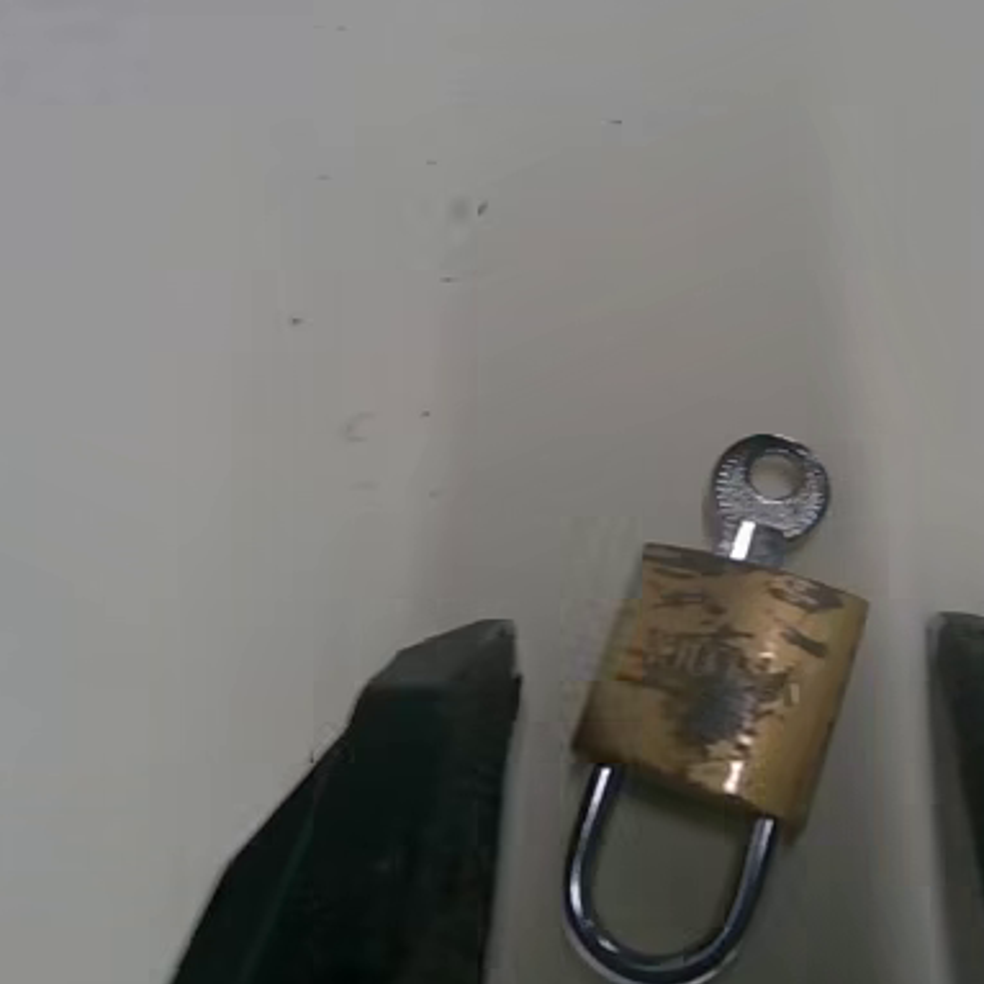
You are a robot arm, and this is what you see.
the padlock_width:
0.9 inches
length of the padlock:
2.2 inches
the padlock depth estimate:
3.7 inches
